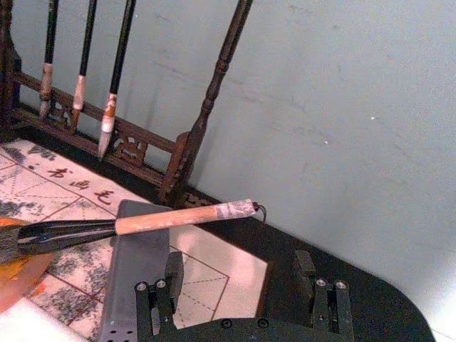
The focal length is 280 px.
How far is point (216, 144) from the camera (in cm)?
43.2
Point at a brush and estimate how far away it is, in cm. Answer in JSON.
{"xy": [40, 238], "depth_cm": 21.4}
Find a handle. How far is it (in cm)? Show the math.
Location: (238, 209)
Edges: (116, 227), (254, 207)
Size in pixels = sqrt((254 - 116)^2 + (227 - 207)^2) = 139 px
True size ≈ 11.2 cm
Depth = focal length * true size / size in pixels = 280 * 11.2 / 139 = 22.6 cm
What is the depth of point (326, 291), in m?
0.14
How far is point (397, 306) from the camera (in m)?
0.39
